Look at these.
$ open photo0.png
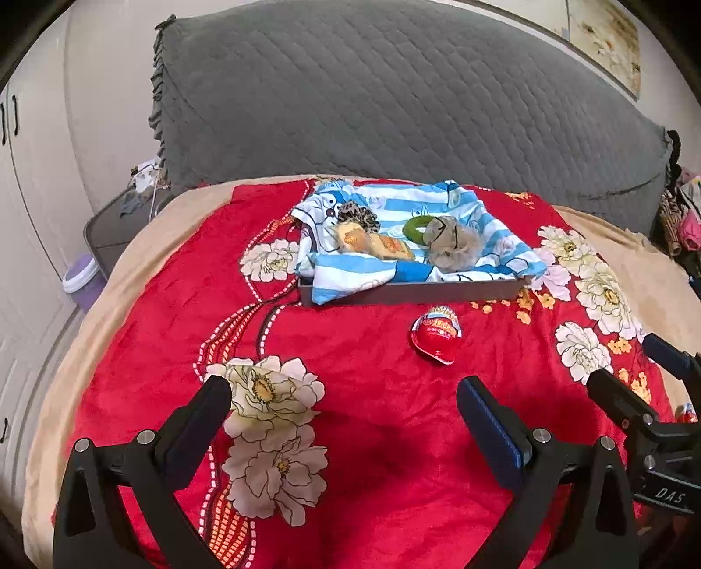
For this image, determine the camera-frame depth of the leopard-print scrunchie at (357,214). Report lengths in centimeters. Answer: 41.8 cm
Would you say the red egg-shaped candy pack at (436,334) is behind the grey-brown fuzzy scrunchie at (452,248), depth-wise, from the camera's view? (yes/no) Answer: no
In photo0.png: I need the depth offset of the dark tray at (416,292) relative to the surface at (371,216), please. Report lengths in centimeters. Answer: -10.6 cm
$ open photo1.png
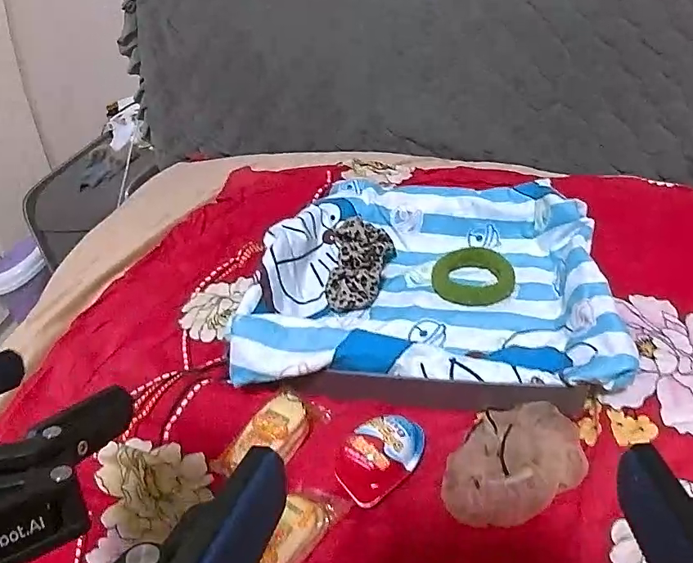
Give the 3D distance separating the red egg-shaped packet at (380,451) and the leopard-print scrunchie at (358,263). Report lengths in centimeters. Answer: 21.8 cm
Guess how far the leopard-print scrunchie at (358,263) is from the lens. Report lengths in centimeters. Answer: 49.8 cm
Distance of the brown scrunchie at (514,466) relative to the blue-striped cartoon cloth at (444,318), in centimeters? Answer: 18.8 cm
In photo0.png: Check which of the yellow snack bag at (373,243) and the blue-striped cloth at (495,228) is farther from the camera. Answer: the blue-striped cloth
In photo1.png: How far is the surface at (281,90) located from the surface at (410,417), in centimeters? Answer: 62.1 cm
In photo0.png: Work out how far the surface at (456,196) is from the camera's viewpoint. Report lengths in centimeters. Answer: 45.2 cm
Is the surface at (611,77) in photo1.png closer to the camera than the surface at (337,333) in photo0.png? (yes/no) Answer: no
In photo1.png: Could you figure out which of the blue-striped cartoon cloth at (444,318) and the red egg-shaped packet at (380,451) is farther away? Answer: the blue-striped cartoon cloth
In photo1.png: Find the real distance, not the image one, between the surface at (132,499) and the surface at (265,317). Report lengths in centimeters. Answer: 19.7 cm
